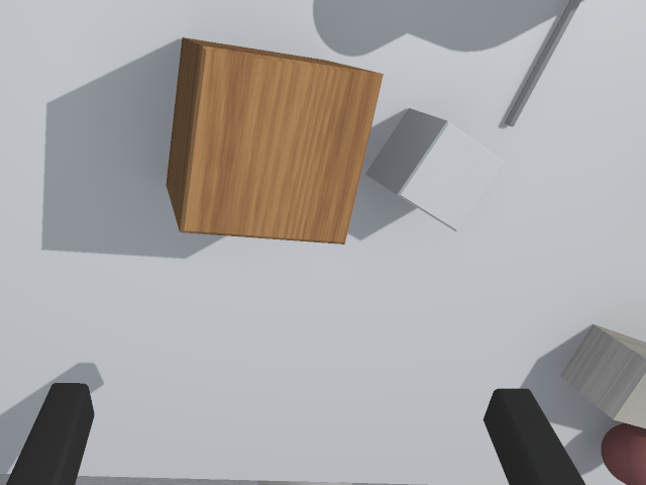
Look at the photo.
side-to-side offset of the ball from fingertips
I need to move sideways to line up with the ball, and the move is 18.8 cm to the right.
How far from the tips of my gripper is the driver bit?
Distance from the fingertips to the driver bit: 17.7 cm.
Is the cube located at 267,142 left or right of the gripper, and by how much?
To be in line with the cube located at 267,142, the fingertips should slide 0.5 cm to the left.
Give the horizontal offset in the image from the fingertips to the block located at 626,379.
The TCP must translate sideways to align with the block located at 626,379, by 16.3 cm to the right.
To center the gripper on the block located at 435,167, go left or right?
In the photo, the block located at 435,167 is found to the right of the gripper.
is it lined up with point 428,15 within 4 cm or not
Nope.
